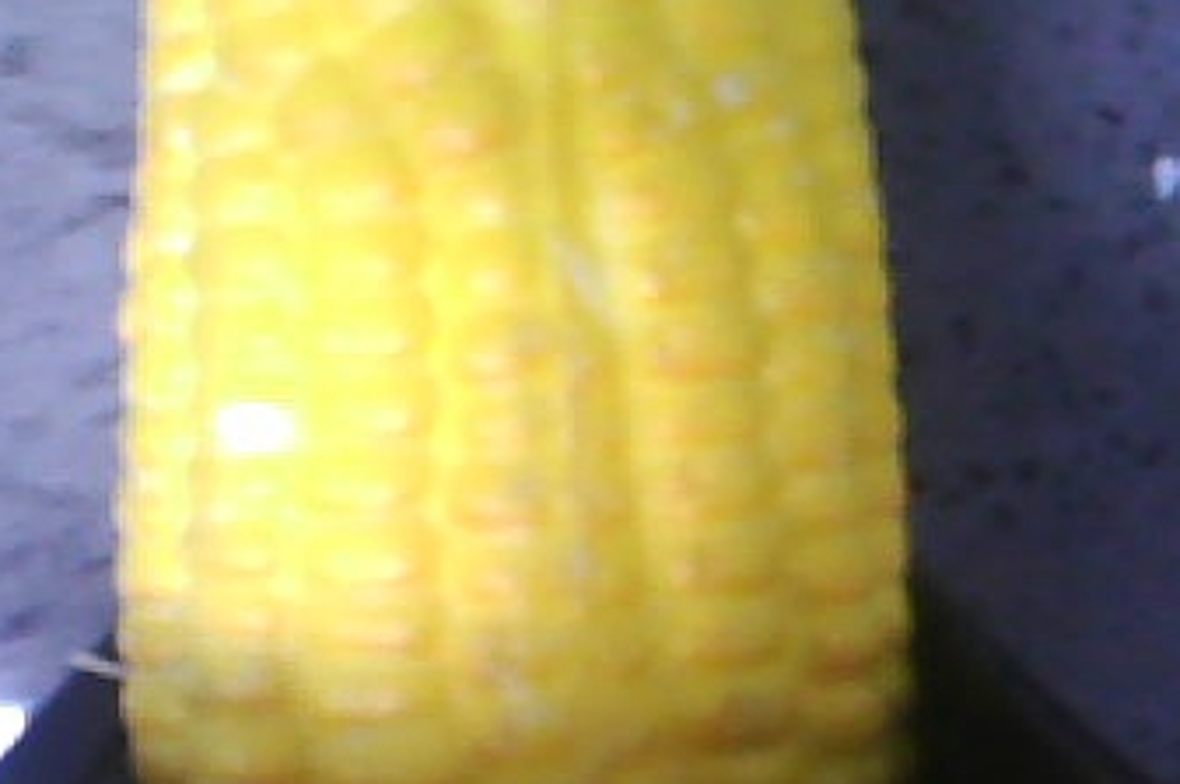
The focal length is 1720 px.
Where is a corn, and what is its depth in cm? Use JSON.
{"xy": [512, 509], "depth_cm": 8.3}
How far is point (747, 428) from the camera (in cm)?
8.7
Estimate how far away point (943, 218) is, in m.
0.147
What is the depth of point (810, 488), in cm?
8.9
